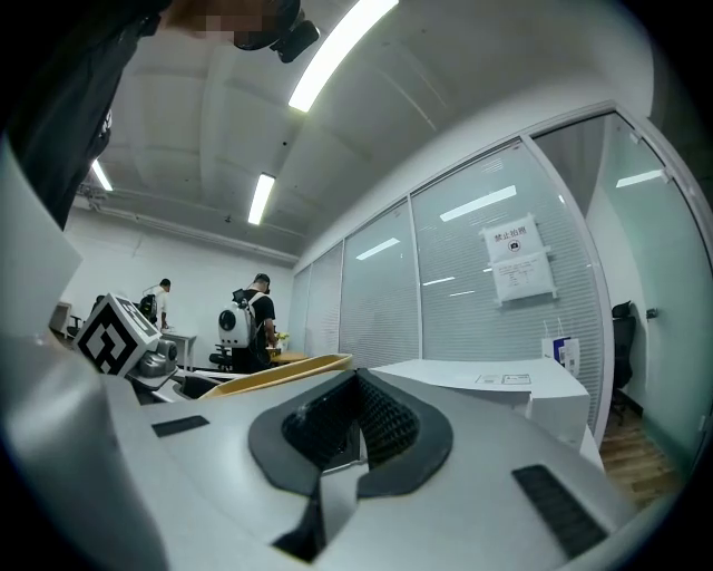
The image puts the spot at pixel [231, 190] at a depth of 8.6ft.
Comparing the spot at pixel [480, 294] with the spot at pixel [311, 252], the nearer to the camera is the spot at pixel [480, 294].
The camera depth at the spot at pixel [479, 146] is 3.1ft.
